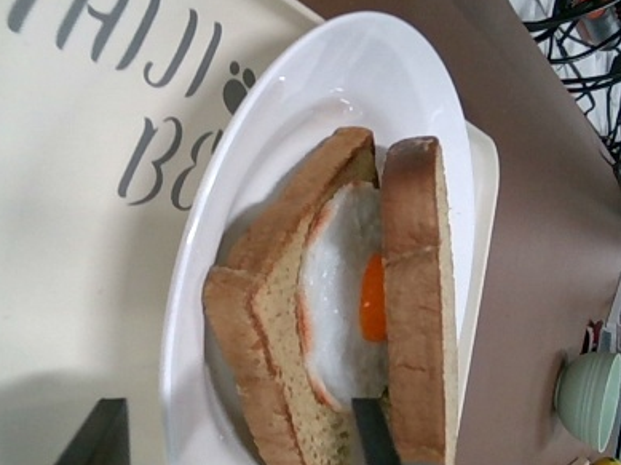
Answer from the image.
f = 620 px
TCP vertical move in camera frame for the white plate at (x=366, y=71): Up.
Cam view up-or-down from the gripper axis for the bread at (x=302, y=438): Down.
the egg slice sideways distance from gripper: 3cm to the right.
